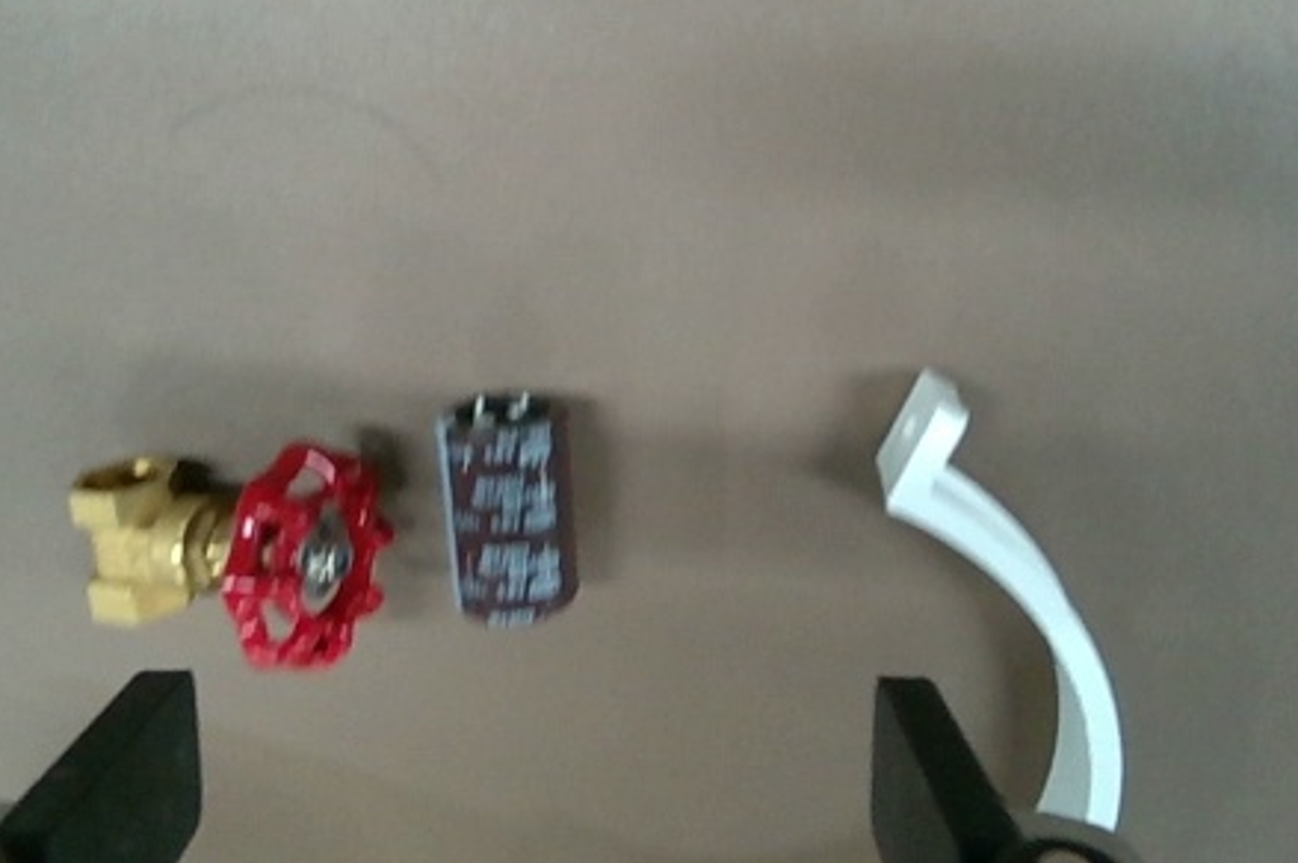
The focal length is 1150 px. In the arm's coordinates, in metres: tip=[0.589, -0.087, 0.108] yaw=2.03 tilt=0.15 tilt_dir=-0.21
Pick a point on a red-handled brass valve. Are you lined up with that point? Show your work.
Red-handled brass valve: pixel (311, 530)
Where the gripper would land: (607, 467)
Error right in the picture ≈ -0.061 m
Error up in the picture ≈ -0.002 m
Picture right, in the arm's axes = (cos(yaw), sin(yaw)) = (cos(2.03), sin(2.03)) = (-0.443, 0.896)
Picture up, in the arm's axes = (-sin(yaw), cos(yaw)) = (-0.896, -0.443)
Move = error right · picture right + error up · picture up = -0.061 · (-0.443, 0.896) + (-0.002) · (-0.896, -0.443) = (0.029, -0.054) m
New position = tip + move = (0.589, -0.087) + (0.029, -0.054) = (0.618, -0.141) m
Distance to move = √(0.029² + (-0.054)²) = 0.061 m
Lined up (within 0.02 m)? 0.061 ≥ 0.02, so no
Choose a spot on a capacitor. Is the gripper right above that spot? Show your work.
Capacitor: pixel (501, 438)
Where the gripper would land: (607, 467)
Error right in the picture ≈ -0.020 m
Error up in the picture ≈ 0.016 m
Picture right, in the arm's axes = (cos(yaw), sin(yaw)) = (cos(2.03), sin(2.03)) = (-0.443, 0.896)
Picture up, in the arm's axes = (-sin(yaw), cos(yaw)) = (-0.896, -0.443)
Move = error right · picture right + error up · picture up = -0.020 · (-0.443, 0.896) + 0.016 · (-0.896, -0.443) = (-0.005, -0.025) m
New position = tip + move = (0.589, -0.087) + (-0.005, -0.025) = (0.584, -0.112) m
Distance to move = √((-0.005)² + (-0.025)²) = 0.025 m
Lined up (within 0.02 m)? 0.025 ≥ 0.02, so no
